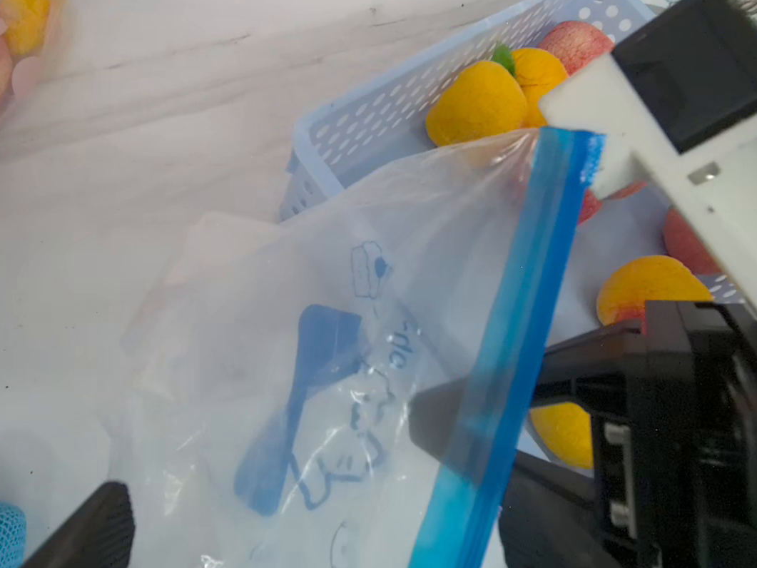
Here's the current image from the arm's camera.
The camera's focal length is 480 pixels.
[INFO] lateral correction for the pale blue basket located at [380, 118]: right
[INFO] jaw tips to the pale blue basket located at [380, 118] forward along the tool axis: 237 mm
